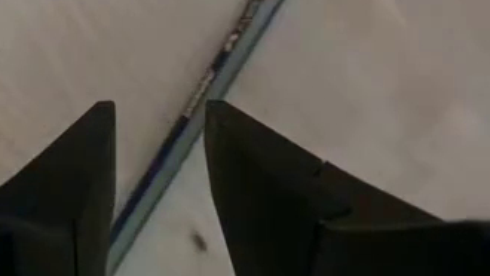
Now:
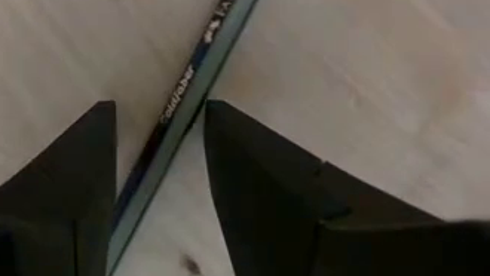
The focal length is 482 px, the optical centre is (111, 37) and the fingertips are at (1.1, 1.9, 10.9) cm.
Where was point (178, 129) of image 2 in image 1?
[199, 121]
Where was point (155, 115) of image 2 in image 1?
[179, 109]
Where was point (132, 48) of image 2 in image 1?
[164, 53]
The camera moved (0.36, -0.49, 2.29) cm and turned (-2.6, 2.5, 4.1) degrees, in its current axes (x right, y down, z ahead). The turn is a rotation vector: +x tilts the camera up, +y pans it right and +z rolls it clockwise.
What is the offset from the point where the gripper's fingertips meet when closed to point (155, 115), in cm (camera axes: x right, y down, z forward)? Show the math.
In image 1: (179, 109)
Lens distortion: small
With the camera's turn undone = (179, 109) rotated by (2.6, -2.5, -4.1) degrees = (162, 82)
Shift in y = 82 − 115 = -33 px
Pixels from centre = 82 − 37 = 45 px
Depth = (focal length × move down − pixels from centre × move ahead) / shift = (482 × (-0.49) − 45 × 2.29) / (-33) = (-236.18 − 103.05) / (-33) = -339.23 / (-33) = 10.3 cm
Right of the camera = (x − centre x) × depth / focal length = (155 − 111) × 10.3 / 482 = 0.9 cm
Down from the camera = (y − centre y) × depth / focal length = (115 − 37) × 10.3 / 482 = 1.7 cm
Offset = (right, down, depth) − fingertips = (0.9, 1.7, 10.3) − (1.1, 1.9, 10.9) = (-0.2, -0.2, -0.6) cm
Between the fingers? yes
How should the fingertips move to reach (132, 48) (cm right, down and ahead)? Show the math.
In image 1: (164, 53)
Lens distortion: small
With the camera's turn undone = (164, 53) rotated by (2.6, -2.5, -4.1) degrees = (143, 28)
Shift in y = 28 − 48 = -20 px
Pixels from centre = 28 − 37 = -9 px
Depth = (focal length × move down − pixels from centre × move ahead) / shift = (482 × (-0.49) − (-9) × 2.29) / (-20) = (-236.18 − (-20.61)) / (-20) = -215.57 / (-20) = 10.8 cm
Right of the camera = (x − centre x) × depth / focal length = (132 − 111) × 10.8 / 482 = 0.5 cm
Down from the camera = (y − centre y) × depth / focal length = (48 − 37) × 10.8 / 482 = 0.2 cm
Offset = (right, down, depth) − fingertips = (0.5, 0.2, 10.8) − (1.1, 1.9, 10.9) = (-0.6, -1.7, -0.1) cm
Between the fingers? maybe
